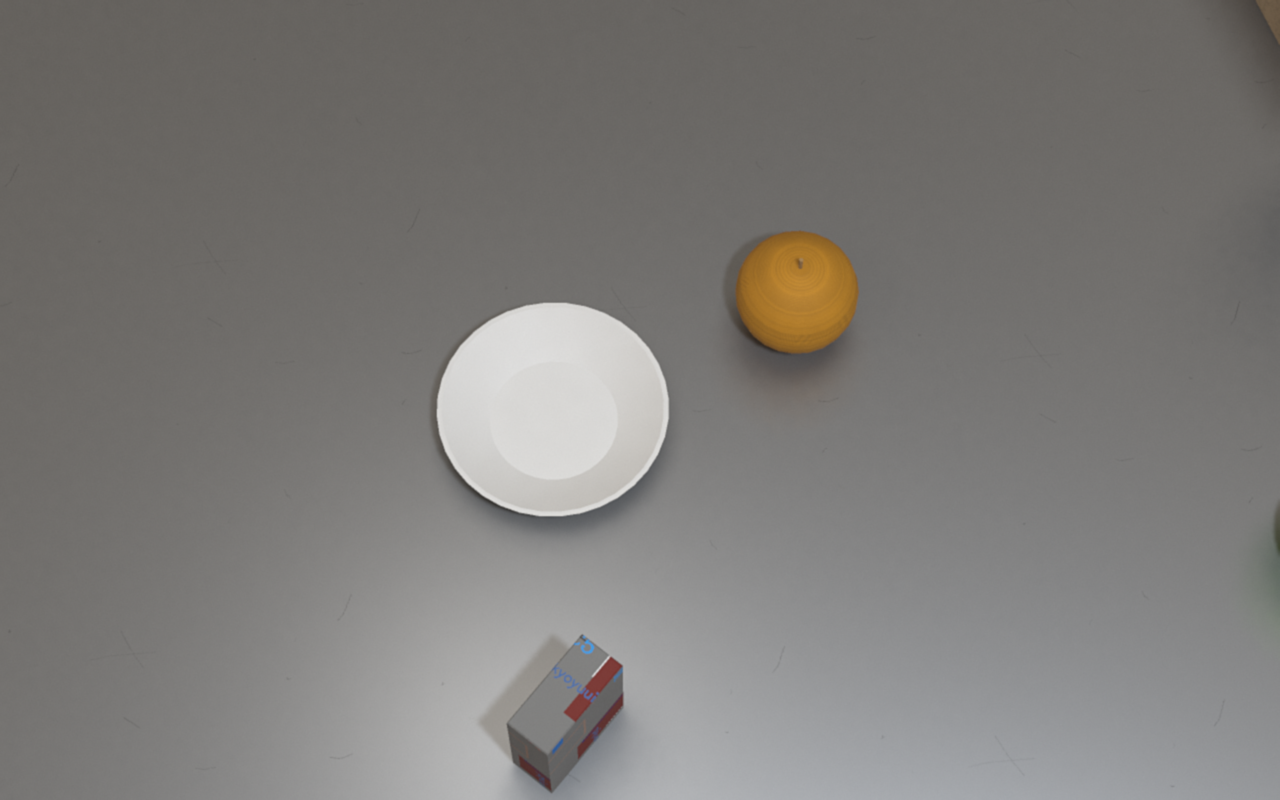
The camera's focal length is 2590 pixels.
1. Along the viewing direction, how far away is the plate at (552,409), in feet? Number only.
5.2
2. Along the viewing direction, how far away is the box at (566,713), in feet? Number only.
4.7
3. Along the viewing direction, how far away is the spot at pixel (574,660), in feet? Number only.
4.8
4. Along the viewing direction, how far away is the spot at pixel (1246,404), in feet? Number only.
5.3
5. Along the viewing direction, how far away is the spot at pixel (511,424), in feet? Number only.
5.2
6. Along the viewing direction, how far away is the spot at pixel (637,361), in feet? Number only.
5.2
7. Camera-to-spot at pixel (622,450) range, in feet? Number only.
5.2
8. The spot at pixel (566,678) — depth, in feet? Number only.
4.8
